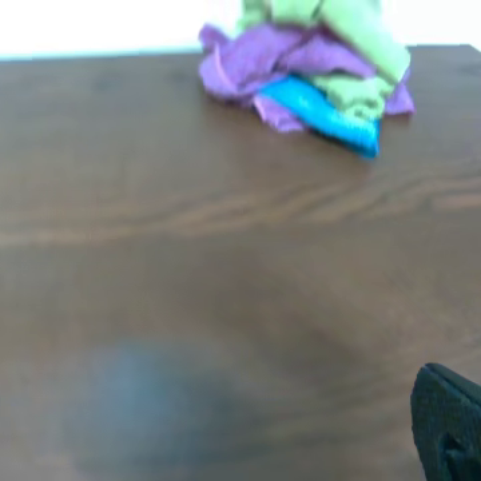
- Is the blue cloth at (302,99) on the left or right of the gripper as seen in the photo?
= right
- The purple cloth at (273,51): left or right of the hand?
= right
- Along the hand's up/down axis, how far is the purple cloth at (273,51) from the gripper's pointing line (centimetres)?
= up by 6.3
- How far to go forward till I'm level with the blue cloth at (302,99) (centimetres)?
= 37.4
